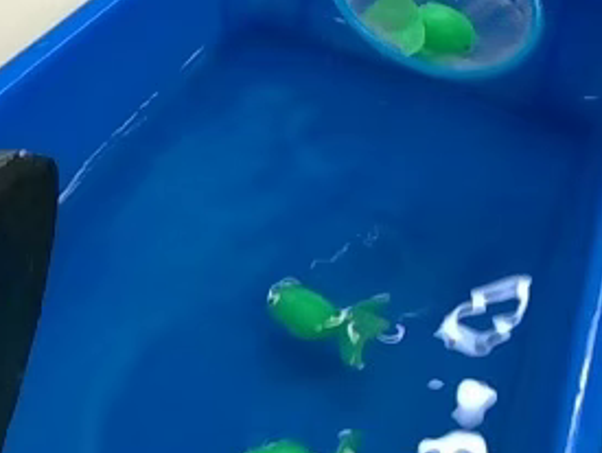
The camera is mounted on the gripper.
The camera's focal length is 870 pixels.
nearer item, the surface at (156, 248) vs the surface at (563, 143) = surface at (156, 248)
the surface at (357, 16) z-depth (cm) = 28
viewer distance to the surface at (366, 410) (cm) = 26
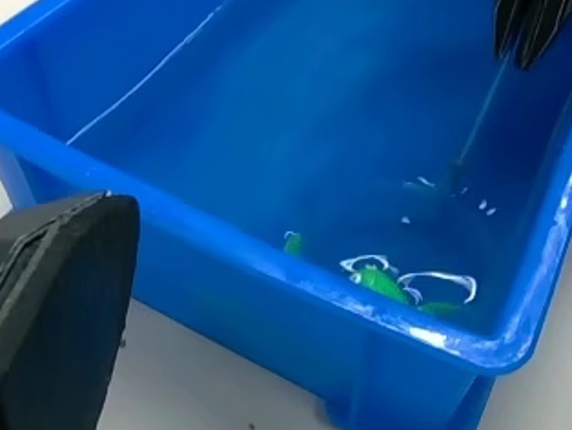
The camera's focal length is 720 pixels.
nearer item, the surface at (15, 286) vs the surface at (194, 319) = surface at (15, 286)
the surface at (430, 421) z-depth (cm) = 21
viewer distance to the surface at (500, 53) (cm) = 28
